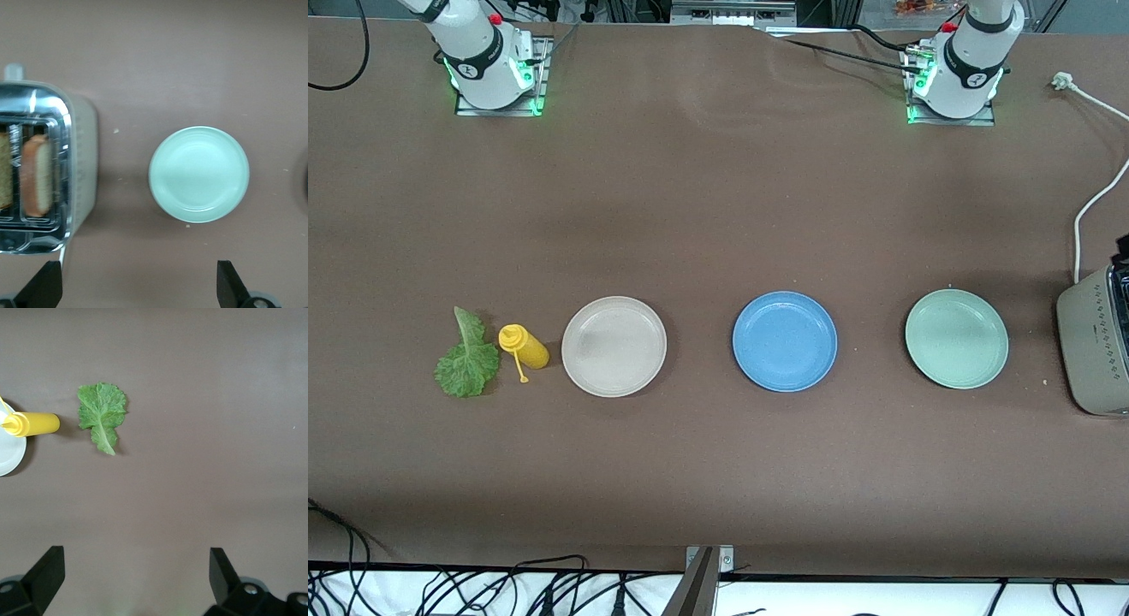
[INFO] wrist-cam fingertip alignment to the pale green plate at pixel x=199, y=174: 100 millimeters to the right, 12 millimeters up.
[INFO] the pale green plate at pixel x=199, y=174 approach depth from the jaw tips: 391 millimeters.
